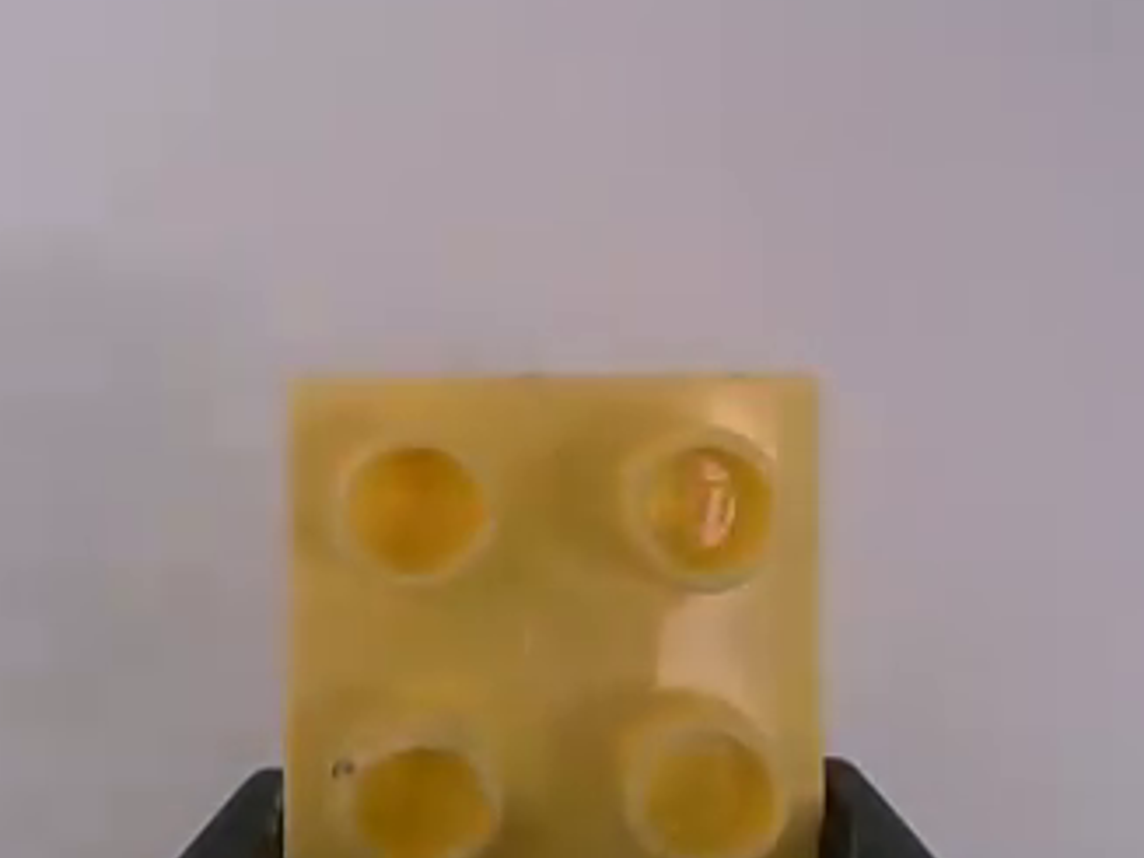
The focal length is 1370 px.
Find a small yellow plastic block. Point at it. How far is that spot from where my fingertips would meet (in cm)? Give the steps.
Where the fingertips would meet: at (533, 845), depth ≈ 9.5 cm
Small yellow plastic block: at (554, 740), depth ≈ 7.9 cm
Ahead = object depth - fingertip depth = 7.9 - 9.5 = -1.6 cm
Right of the fingertips ≈ 0.1 cm
Down from the fingertips ≈ -1.2 cm
Distance = √(ahead² + right² + down²) = √((-1.6)² + 0.1² + (-1.2)²) = 2.0 cm
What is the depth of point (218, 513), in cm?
14.9
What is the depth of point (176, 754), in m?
0.147
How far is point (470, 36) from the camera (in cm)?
15.5
